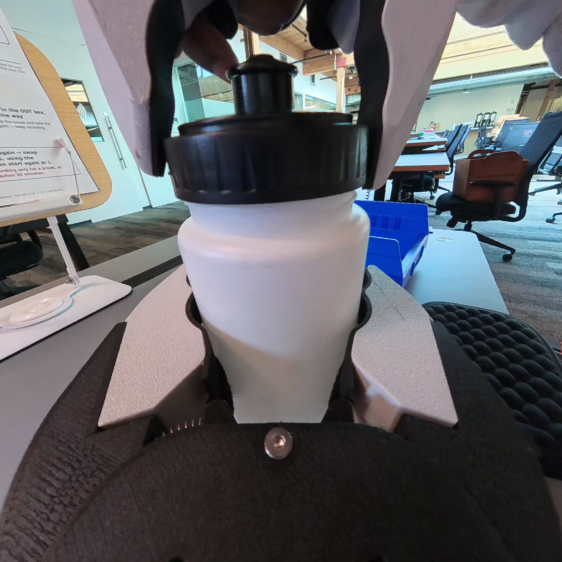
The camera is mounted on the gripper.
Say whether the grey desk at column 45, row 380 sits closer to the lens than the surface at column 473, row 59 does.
Yep.
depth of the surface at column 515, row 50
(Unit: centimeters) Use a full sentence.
From the viewpoint of this photo, the surface at column 515, row 50 is 462.1 centimeters away.
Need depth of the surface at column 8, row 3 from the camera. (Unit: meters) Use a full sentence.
The depth of the surface at column 8, row 3 is 2.819 meters.
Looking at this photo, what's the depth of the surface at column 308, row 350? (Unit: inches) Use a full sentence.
From where the picture was taken, the surface at column 308, row 350 is about 3.3 inches away.
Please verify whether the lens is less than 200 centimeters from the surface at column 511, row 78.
Nope.
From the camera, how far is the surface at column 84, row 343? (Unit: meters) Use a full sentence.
The estimated depth of the surface at column 84, row 343 from the camera is 0.312 meters.
